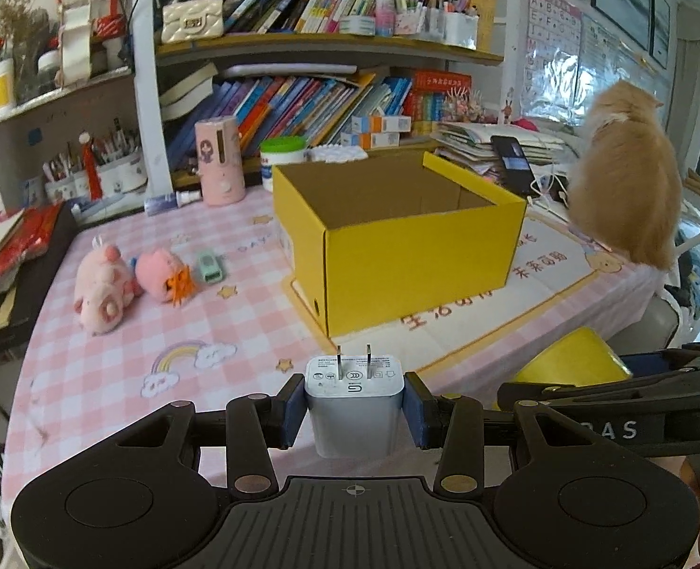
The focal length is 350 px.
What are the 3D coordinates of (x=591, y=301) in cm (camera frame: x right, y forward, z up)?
(33.0, 40.1, -2.1)

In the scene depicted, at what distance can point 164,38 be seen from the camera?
478 millimetres

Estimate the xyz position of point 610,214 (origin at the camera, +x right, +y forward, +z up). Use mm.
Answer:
(468, 501, 132)

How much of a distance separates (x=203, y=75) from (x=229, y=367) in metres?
0.62

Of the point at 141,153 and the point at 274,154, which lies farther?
the point at 141,153

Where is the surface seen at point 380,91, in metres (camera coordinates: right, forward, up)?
(0.077, 0.818, 0.500)

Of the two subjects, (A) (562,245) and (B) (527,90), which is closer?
(A) (562,245)

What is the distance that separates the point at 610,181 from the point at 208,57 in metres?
0.82

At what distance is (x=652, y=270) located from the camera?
516 mm

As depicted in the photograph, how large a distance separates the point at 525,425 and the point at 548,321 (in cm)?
34.7

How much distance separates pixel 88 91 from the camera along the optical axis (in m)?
0.63

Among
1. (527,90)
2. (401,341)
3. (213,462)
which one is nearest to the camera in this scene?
(213,462)

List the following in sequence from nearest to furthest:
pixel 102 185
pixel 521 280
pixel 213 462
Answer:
1. pixel 213 462
2. pixel 521 280
3. pixel 102 185

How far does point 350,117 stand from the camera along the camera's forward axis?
81.4cm

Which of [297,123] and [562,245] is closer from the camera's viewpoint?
[562,245]

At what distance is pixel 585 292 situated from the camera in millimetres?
420

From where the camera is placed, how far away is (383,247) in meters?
0.31

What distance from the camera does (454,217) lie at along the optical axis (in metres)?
0.32

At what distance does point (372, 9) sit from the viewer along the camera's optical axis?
669 mm

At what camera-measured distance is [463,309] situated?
1.264 feet

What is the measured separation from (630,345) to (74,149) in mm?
1528

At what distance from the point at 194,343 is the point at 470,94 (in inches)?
39.59

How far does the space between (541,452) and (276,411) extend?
77mm
